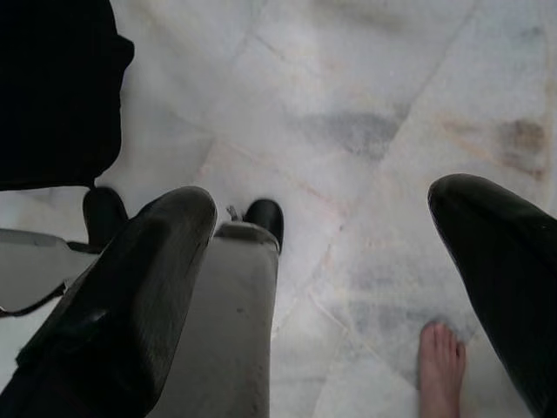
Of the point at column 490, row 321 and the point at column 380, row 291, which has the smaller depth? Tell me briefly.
The point at column 490, row 321, it seems.
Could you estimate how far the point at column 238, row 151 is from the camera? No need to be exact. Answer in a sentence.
It's roughly 60 centimetres from the lens.
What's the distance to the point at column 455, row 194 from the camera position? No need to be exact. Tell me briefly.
Close to 9 centimetres.
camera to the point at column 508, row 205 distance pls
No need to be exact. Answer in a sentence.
Its depth is about 7 centimetres.
